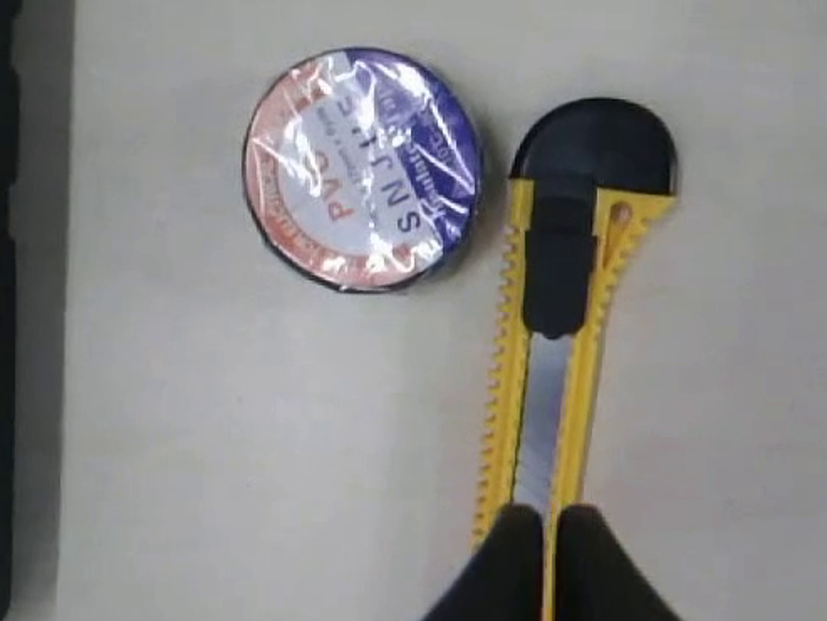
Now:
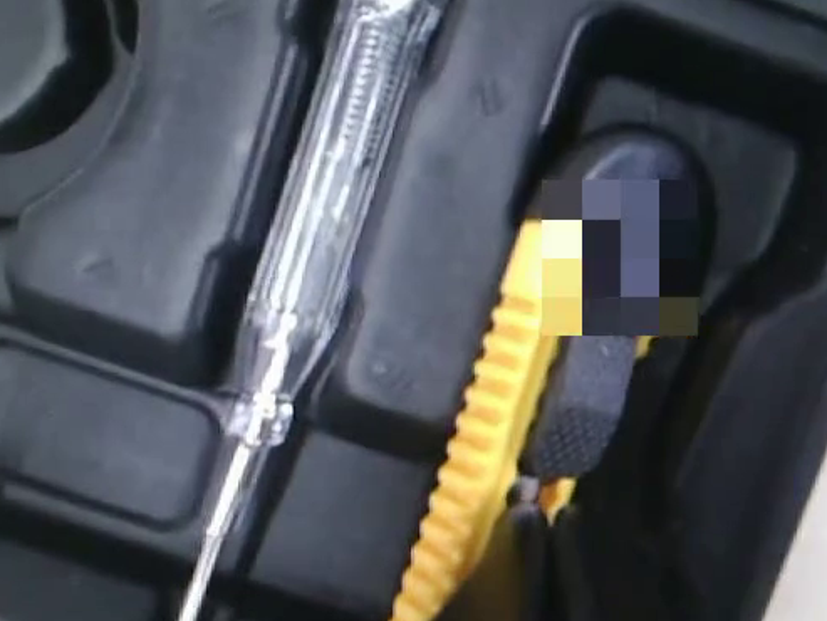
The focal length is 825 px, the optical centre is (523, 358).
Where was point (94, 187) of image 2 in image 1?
out of view
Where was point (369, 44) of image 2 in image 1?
out of view
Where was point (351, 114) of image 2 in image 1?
out of view
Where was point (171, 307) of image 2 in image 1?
out of view
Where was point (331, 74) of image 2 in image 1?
out of view
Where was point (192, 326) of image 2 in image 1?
out of view
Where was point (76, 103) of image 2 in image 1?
out of view
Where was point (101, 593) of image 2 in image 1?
out of view
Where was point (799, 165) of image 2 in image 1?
out of view
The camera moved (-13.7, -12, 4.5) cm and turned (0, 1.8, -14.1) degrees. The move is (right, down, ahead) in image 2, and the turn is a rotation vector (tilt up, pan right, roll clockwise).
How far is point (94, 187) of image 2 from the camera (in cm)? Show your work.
Same point in image 1: out of view, so can't triangulate
Depth by eye ≈ 11.9 cm
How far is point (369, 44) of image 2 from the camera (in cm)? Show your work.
Same point in image 1: out of view, so can't triangulate
Depth by eye ≈ 11.8 cm
